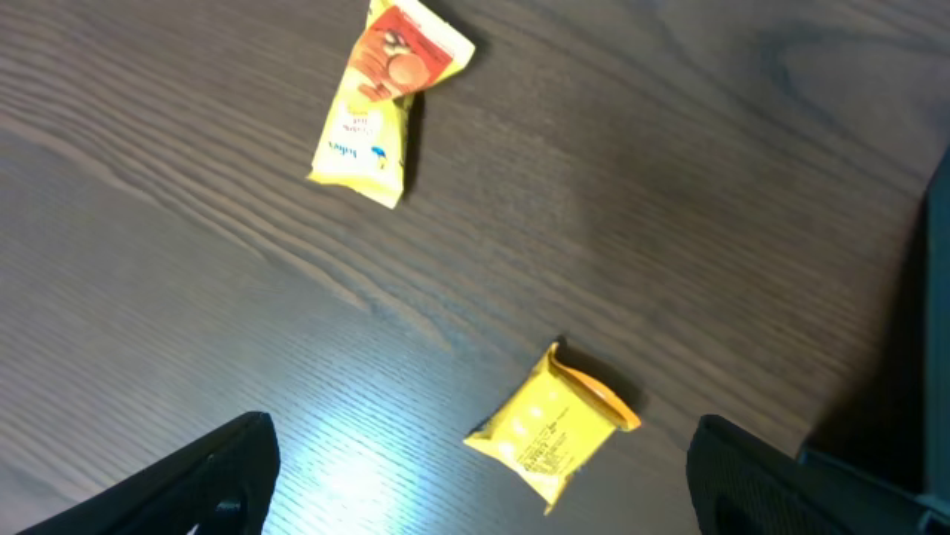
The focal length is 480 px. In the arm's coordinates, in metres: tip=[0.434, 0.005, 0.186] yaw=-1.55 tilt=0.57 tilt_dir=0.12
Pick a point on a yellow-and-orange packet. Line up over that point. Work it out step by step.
Yellow-and-orange packet: at (383, 101)
Where the gripper would land: (497, 360)
Offset right in the image ≈ -0.065 m
Offset up in the image ≈ 0.147 m
Image right, in the arm's axes = (cos(yaw), sin(yaw)) = (cos(-1.55), sin(-1.55)) = (0.021, -1.000)
Image up, in the arm's axes = (-sin(yaw), cos(yaw)) = (1.000, 0.021)
Move = offset right × image right + offset up × image up = -0.065 × (0.021, -1.000) + 0.147 × (1.000, 0.021) = (0.146, 0.068) m
New position = tip + move = (0.434, 0.005) + (0.146, 0.068) = (0.580, 0.073) m
Length of the move = √(0.146² + 0.068²) = 0.161 m
Lined up before moving (within 0.02 m)? 0.161 ≥ 0.02, so no
